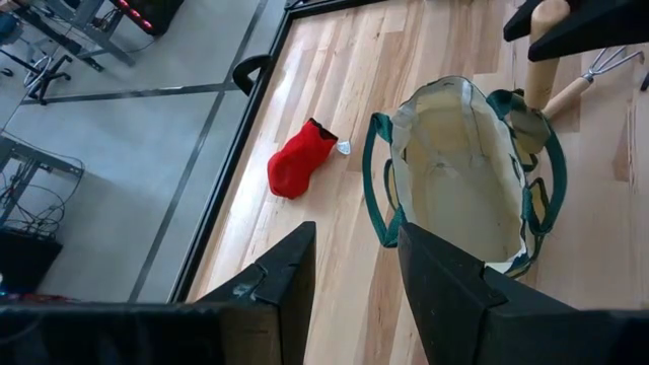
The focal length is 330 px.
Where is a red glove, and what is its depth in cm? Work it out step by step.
Position in the image: (296, 161)
Opposite edges: (274, 192), (323, 129)
Apparent span = √((323 − 274)² + (192 − 129)²) = 80 px
True span ≈ 12.6 cm
Distance from the camera = focal length × true span ÷ apparent span = 330 × 12.6 ÷ 80 = 52.0 cm
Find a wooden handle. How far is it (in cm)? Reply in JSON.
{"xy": [546, 69], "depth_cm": 20.4}
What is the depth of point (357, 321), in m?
0.424
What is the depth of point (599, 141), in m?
0.387
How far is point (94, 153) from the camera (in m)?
2.649
